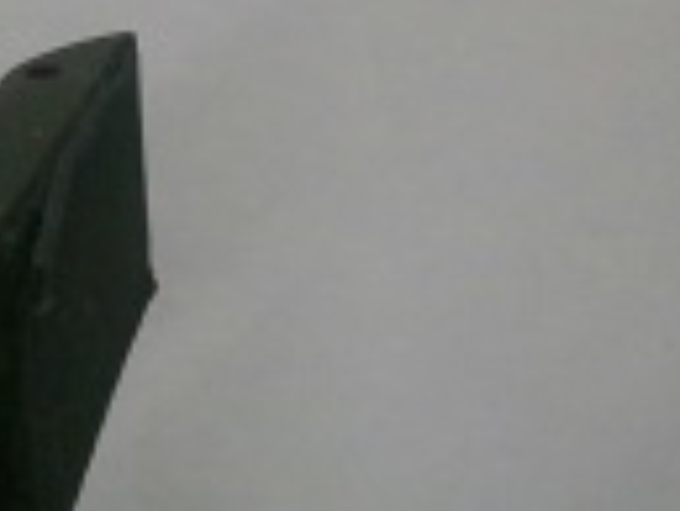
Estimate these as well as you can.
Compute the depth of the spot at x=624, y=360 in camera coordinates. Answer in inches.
8.0 in

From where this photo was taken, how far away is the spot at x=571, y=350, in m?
0.200 m

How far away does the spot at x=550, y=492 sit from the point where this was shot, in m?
0.187 m

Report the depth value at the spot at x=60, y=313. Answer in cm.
8.4 cm

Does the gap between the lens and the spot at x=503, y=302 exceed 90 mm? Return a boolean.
True

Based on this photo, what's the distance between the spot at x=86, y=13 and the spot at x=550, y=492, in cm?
10.9 cm

